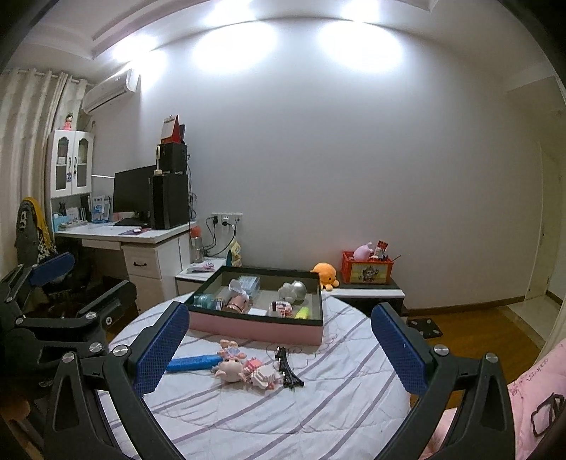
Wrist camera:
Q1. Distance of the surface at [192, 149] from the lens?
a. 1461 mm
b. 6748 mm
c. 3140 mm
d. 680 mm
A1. a.

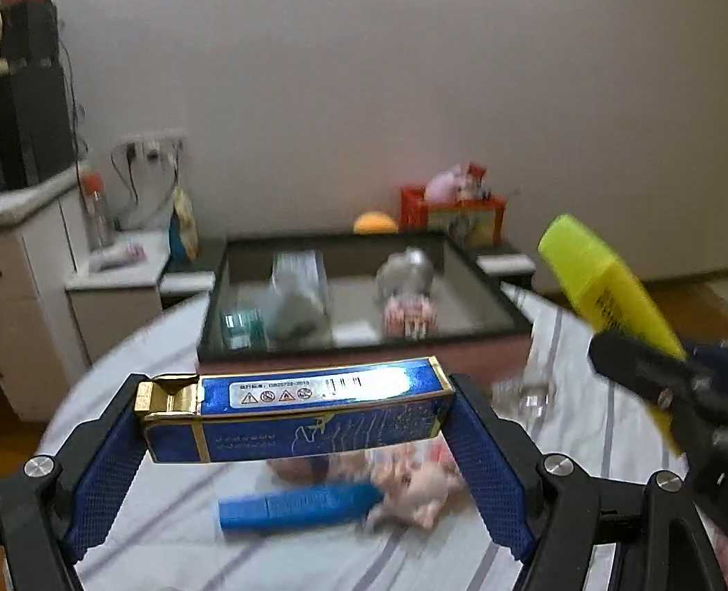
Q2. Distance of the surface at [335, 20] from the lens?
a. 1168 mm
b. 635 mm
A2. a.

